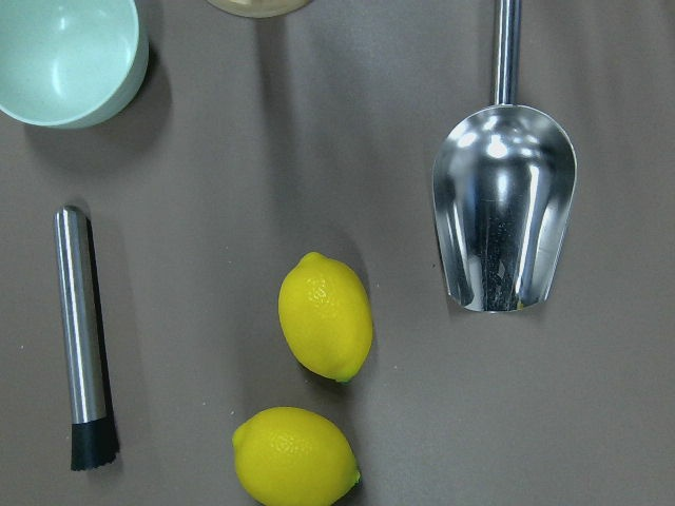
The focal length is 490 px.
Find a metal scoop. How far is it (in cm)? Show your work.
Position in the image: (506, 210)
Edges: (438, 156), (575, 156)
Apparent size = 575 - 438 = 137 px
True size: about 9.2 cm
Depth = focal length * true size / apparent size = 490 * 9.2 / 137 = 32.9 cm
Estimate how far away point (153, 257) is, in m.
0.403
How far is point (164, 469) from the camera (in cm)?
39.0
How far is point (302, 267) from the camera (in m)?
0.340
